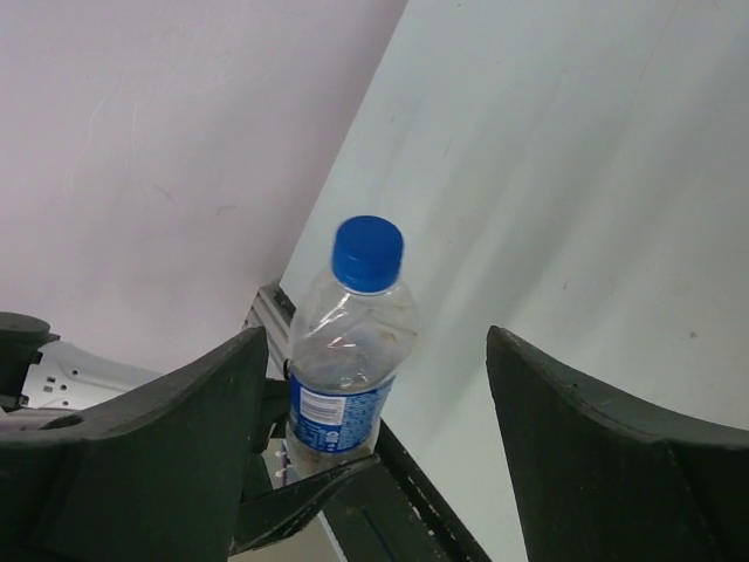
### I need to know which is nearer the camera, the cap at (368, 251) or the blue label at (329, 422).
The cap

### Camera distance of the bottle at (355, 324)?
222 mm

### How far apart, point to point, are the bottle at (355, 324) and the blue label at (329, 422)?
83 mm

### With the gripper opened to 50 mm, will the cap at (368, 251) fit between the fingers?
Yes

